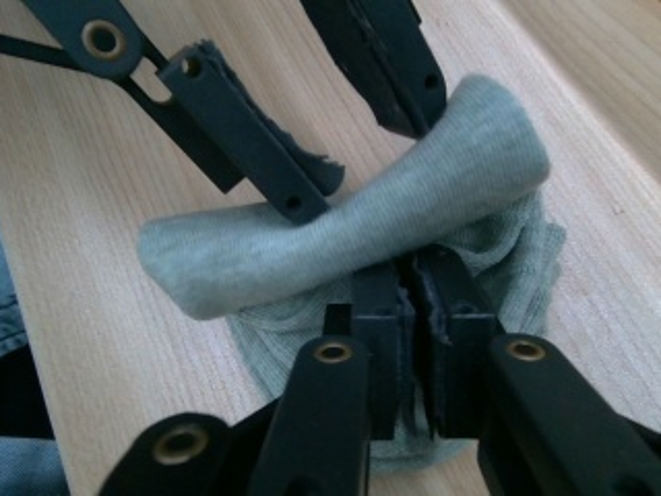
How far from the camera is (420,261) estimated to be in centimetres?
7.7

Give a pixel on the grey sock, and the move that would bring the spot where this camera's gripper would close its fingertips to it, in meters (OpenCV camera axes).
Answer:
(341, 234), offset (-0.016, -0.009, -0.039)

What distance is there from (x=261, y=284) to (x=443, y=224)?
3.2 centimetres

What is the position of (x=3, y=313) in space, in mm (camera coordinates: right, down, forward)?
(-142, 28, 206)

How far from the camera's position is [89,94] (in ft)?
0.52

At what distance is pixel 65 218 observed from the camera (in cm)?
14.3

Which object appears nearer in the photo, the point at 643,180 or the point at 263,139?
the point at 263,139

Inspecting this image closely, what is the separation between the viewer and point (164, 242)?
0.278ft

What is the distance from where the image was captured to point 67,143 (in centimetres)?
15.2

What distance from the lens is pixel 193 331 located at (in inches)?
4.92

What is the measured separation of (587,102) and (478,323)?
0.11 meters

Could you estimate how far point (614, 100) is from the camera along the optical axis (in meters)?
0.13

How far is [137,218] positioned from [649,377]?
0.479ft

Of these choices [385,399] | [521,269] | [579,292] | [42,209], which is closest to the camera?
[385,399]

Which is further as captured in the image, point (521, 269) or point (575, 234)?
point (575, 234)

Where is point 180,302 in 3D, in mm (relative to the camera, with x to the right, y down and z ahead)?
(-29, 11, 90)

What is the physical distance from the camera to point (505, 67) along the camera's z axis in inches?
5.41
